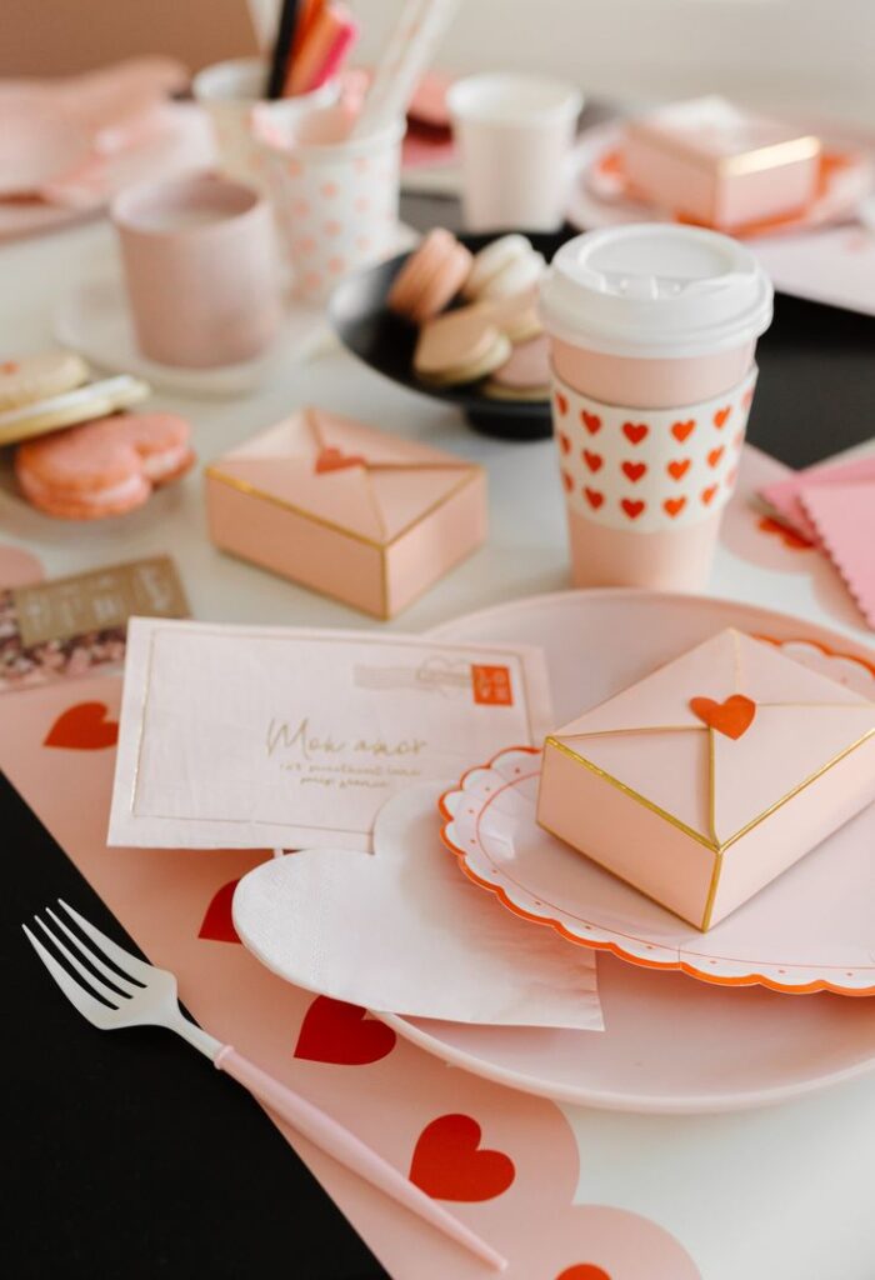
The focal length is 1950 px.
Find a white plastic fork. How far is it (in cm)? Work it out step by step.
Position in the image: (164, 1010)
Opposite edges: (21, 925), (505, 1264)
Apparent size = sqrt((505 - 21)^2 + (1264 - 925)^2) = 591 px
Real size: about 17.1 cm
Distance = focal length * real size / apparent size = 1950 * 17.1 / 591 = 56.4 cm
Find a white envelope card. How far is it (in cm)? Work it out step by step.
Position in the image: (301, 730)
Opposite edges: (116, 760), (546, 695)
Apparent size = sqrt((546 - 116)^2 + (760 - 695)^2) = 435 px
Real size: about 14.2 cm
Distance = focal length * real size / apparent size = 1950 * 14.2 / 435 = 63.7 cm
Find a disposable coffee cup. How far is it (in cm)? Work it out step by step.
Position in the image: (651, 394)
Opposite edges: (639, 584), (661, 225)
Apparent size = sqrt((661 - 639)^2 + (584 - 225)^2) = 360 px
Real size: about 12.3 cm
Distance = focal length * real size / apparent size = 1950 * 12.3 / 360 = 66.6 cm
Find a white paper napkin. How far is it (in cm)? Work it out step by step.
Position in the image: (411, 931)
Opposite edges: (244, 878), (598, 996)
Apparent size = sqrt((598 - 244)^2 + (996 - 878)^2) = 373 px
Real size: about 10.8 cm
Distance = focal length * real size / apparent size = 1950 * 10.8 / 373 = 56.5 cm
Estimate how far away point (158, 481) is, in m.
0.781
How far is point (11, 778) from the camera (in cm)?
65.8
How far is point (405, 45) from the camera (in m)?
0.876
